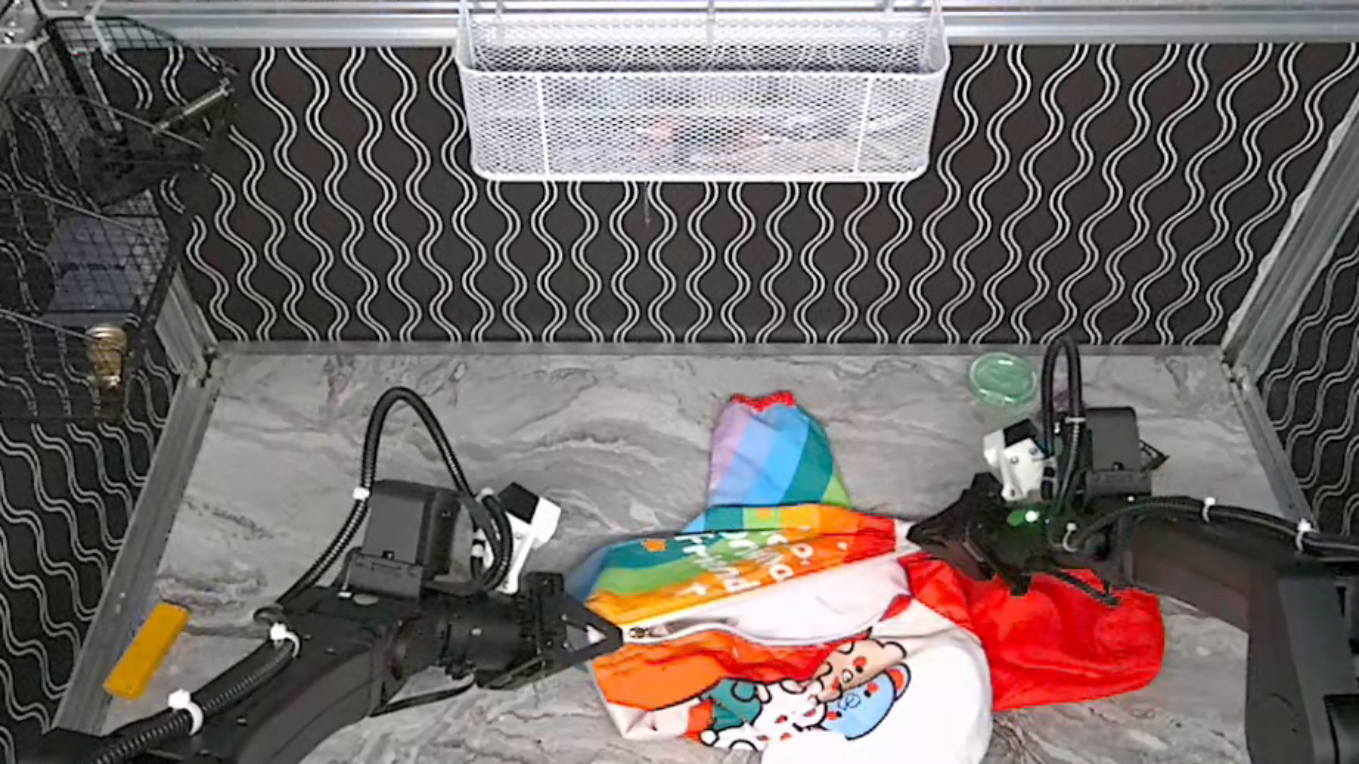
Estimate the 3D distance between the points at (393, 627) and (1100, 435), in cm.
54.2
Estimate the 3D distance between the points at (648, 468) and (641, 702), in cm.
32.8
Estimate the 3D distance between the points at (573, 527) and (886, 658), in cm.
32.7
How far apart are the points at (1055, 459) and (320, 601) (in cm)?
55.5
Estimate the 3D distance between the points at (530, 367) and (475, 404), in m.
0.085
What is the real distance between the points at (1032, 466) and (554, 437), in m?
0.476
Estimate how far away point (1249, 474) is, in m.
1.126
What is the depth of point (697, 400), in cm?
117.9
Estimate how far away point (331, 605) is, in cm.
67.4
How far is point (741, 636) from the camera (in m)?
0.915
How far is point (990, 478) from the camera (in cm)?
91.6
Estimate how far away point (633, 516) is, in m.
1.086
